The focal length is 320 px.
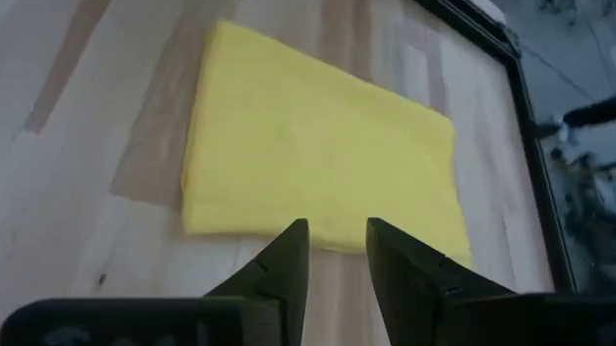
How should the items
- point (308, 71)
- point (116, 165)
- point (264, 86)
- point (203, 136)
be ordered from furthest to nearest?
point (308, 71) → point (264, 86) → point (203, 136) → point (116, 165)

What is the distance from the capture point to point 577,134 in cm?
291.8

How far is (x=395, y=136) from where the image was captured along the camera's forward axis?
36.2cm

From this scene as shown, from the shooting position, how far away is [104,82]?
0.725ft

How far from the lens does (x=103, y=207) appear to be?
0.642 ft

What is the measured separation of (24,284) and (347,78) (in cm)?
31.3

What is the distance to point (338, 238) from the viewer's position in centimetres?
27.5

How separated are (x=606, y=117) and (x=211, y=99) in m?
3.78

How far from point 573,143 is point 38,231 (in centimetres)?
366.8

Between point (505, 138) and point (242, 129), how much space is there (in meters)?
0.44

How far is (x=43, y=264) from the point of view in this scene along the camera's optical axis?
0.17 meters

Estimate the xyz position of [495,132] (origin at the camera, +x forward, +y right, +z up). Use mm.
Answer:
(496, 291, 64)

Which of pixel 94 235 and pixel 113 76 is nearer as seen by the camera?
pixel 94 235

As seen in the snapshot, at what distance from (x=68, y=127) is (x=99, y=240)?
0.247ft

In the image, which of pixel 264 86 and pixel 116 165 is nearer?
pixel 116 165

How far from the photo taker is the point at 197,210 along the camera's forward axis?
223mm

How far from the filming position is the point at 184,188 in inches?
8.84

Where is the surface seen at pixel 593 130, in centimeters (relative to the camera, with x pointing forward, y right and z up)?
(306.5, 275.5, 41.3)

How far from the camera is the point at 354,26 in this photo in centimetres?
39.6

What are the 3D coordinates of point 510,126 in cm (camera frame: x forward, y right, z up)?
(52.9, 33.6, 7.8)

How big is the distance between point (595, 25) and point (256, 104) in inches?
219.50

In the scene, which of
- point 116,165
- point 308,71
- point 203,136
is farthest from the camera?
point 308,71
